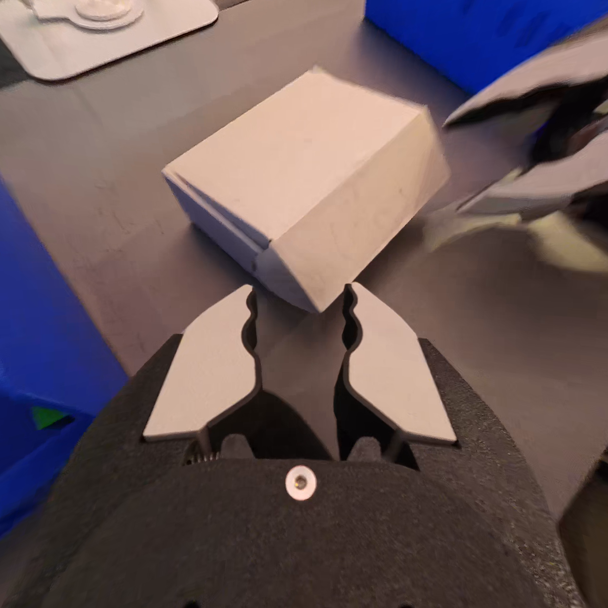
In this picture, how far from the camera is point [51, 56]? Give it in cm.
=> 27.3 cm
What's the range from the camera to point [404, 385]? Give it in cm.
=> 7.4 cm
Please identify which of point [136, 391] and point [308, 176] is nearest the camera.
=> point [136, 391]
ok so point [147, 158] and point [554, 511], which one is further away from the camera in this shot
=> point [147, 158]
Distance between point [554, 511] and point [51, 56] please
Give it in cm.
=> 59.1 cm
Say the depth of point [592, 536]. Give it in cm.
=> 17.3 cm
How far would I have to move to get from point [592, 536] to point [136, 391] in a straight line? Give it in cm.
=> 29.4 cm
